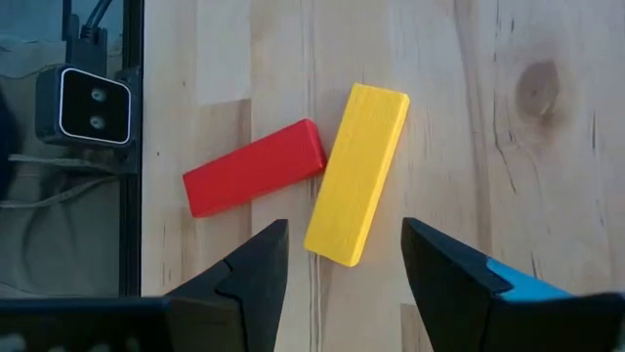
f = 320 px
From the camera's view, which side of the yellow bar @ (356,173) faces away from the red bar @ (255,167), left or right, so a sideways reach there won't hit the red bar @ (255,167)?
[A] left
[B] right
[B]
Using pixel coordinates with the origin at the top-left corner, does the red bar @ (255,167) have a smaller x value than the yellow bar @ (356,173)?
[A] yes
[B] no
[A]
